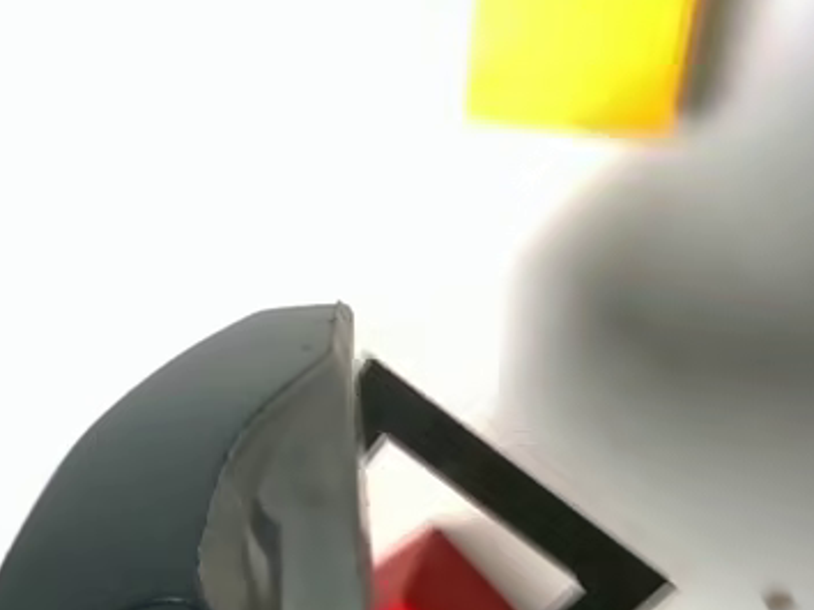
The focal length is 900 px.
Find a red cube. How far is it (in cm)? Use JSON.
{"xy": [424, 604], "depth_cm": 23.6}
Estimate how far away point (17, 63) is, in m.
0.245
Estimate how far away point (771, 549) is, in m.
0.236
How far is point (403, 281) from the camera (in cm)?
23.7
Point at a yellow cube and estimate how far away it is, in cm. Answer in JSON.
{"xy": [592, 14], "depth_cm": 16.6}
